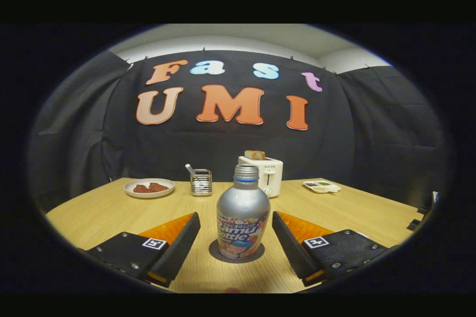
Width of the silver bottle greater than 100 mm? Answer yes or no.
No.

The small divided dish at [322, 186] and the silver bottle at [242, 216]: distance?
roughly 560 mm

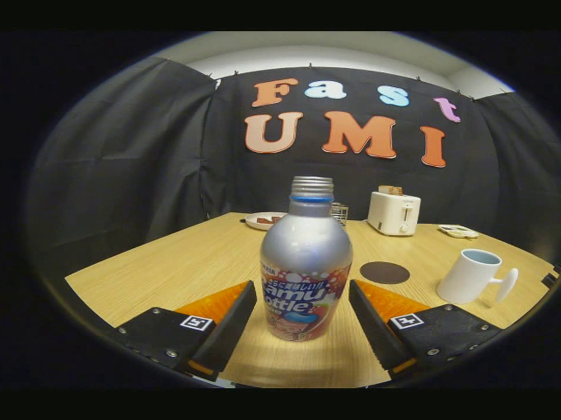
The table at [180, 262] and the bottle at [305, 262]: distance?
roughly 308 mm

